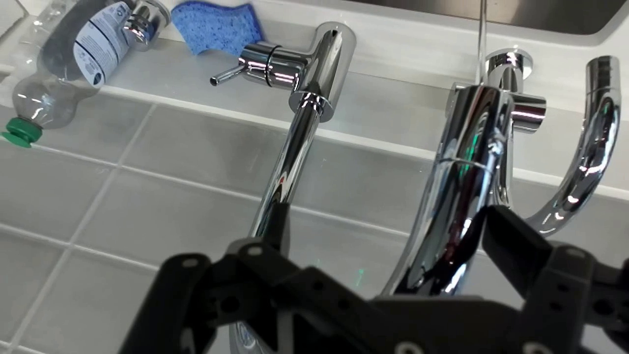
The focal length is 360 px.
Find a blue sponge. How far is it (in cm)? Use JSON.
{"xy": [217, 27], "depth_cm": 45.9}
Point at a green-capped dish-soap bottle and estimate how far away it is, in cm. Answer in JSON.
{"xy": [101, 26], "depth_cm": 43.9}
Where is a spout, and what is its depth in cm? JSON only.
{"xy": [433, 264], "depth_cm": 15.0}
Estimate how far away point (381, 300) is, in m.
0.096
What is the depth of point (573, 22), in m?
0.380
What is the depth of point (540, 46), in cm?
38.9
